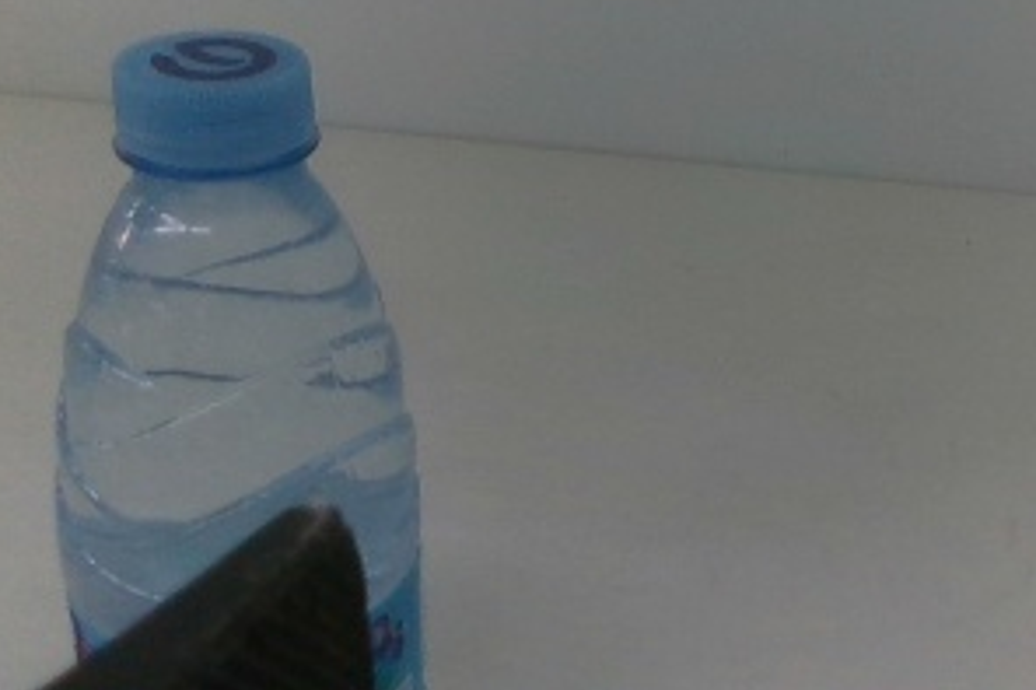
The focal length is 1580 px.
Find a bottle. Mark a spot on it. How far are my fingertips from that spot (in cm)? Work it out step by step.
Where the fingertips would meet: at (844, 638), depth ≈ 11.9 cm
Bottle: at (229, 415), depth ≈ 27.4 cm
Ahead = object depth - fingertip depth = 27.4 - 11.9 = 15.5 cm
Right of the fingertips ≈ -9.7 cm
Down from the fingertips ≈ 0.3 cm
Distance = √(ahead² + right² + down²) = √(15.5² + (-9.7)² + 0.3²) = 18.3 cm
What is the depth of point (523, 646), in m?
0.383
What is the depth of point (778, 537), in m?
0.431
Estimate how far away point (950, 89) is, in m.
0.643
